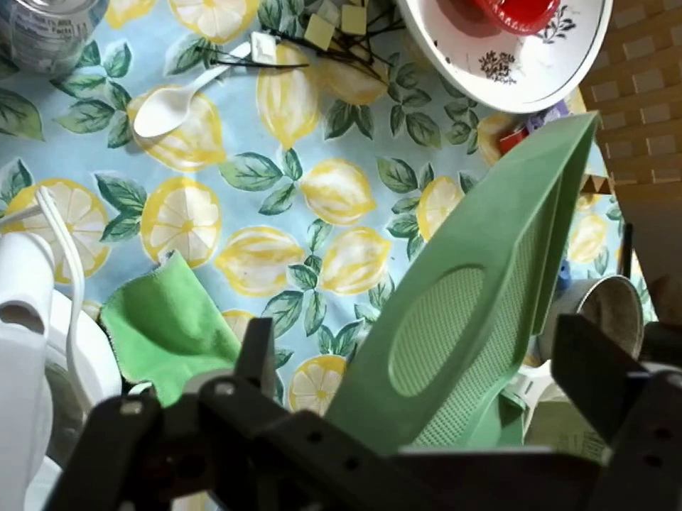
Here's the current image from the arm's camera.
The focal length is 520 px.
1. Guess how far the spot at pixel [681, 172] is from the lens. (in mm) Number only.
886
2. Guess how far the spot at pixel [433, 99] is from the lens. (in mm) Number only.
574
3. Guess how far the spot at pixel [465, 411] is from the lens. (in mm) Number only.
313
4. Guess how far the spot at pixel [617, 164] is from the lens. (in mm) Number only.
949
